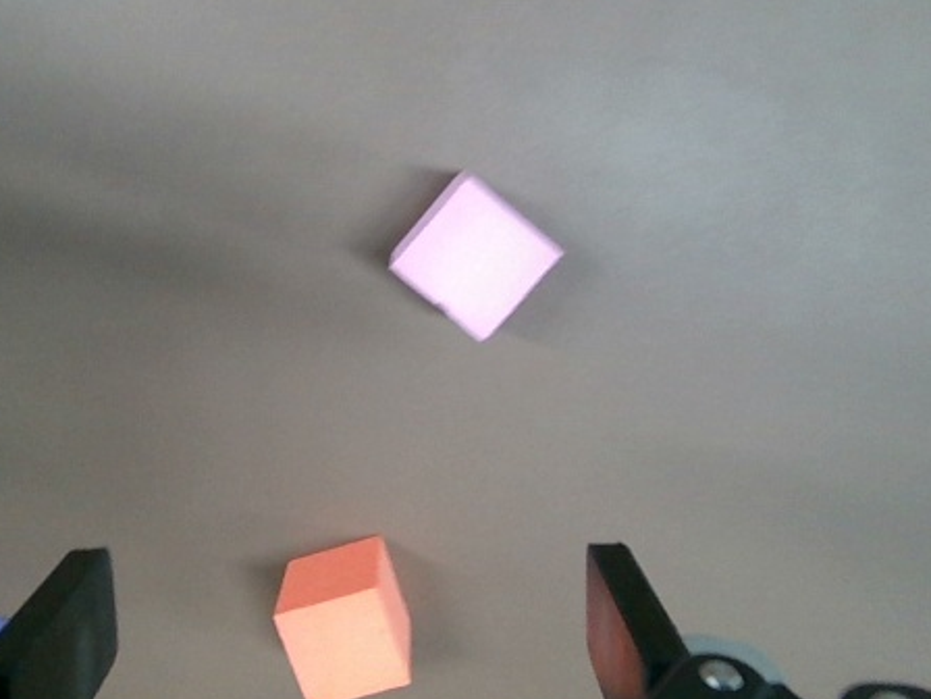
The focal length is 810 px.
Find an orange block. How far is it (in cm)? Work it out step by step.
Position in the image: (343, 623)
Endpoints: (322, 552), (364, 696)
Apparent size = √((364 - 322)² + (696 - 552)²) = 150 px
Actual size ≈ 8.0 cm
Distance from the camera = focal length · actual size / apparent size = 810 · 8.0 / 150 = 43.2 cm
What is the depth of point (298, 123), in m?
0.454
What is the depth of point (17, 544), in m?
0.493
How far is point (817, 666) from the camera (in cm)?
50.7
